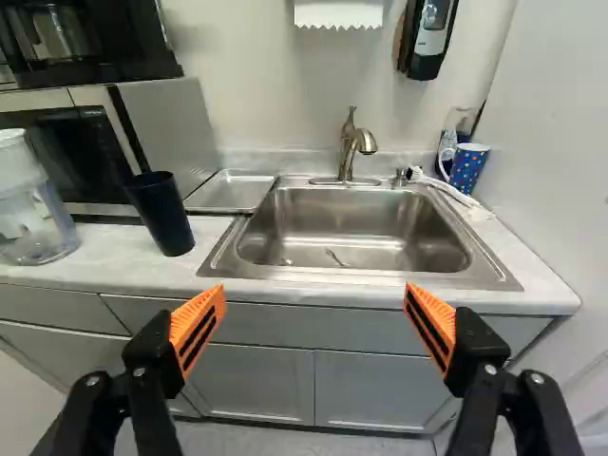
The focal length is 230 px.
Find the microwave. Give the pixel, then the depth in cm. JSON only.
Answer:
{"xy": [171, 128], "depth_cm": 54.1}

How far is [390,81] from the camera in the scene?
680 mm

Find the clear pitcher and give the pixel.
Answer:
(39,227)

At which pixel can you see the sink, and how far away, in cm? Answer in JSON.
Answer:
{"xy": [355, 278], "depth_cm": 41.9}

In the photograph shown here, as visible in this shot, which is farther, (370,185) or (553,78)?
(370,185)

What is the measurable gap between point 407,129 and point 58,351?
1227 mm

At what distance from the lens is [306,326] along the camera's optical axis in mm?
446

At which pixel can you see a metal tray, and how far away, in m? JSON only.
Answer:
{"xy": [233, 193], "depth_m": 0.692}

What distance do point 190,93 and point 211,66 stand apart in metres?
0.162

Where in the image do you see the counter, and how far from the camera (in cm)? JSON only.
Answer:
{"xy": [85, 266], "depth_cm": 45.2}

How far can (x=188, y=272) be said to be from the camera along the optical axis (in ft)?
1.434

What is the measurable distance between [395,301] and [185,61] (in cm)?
89.7

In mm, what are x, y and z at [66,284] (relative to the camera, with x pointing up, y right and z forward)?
(-93, -492, 434)

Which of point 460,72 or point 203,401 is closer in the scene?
point 460,72

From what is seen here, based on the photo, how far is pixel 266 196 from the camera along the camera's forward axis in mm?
682

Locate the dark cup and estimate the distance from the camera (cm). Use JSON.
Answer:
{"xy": [161, 217], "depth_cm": 41.3}

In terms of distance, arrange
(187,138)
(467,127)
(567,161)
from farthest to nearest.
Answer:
(467,127) → (187,138) → (567,161)

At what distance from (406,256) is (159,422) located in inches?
29.40

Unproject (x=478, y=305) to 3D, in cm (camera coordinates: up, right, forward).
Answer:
(-11.6, 28.5, 38.1)

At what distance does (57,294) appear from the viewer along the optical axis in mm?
456

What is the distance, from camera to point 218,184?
75.2 centimetres

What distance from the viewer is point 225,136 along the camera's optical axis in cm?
81.0

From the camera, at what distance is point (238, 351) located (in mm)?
516
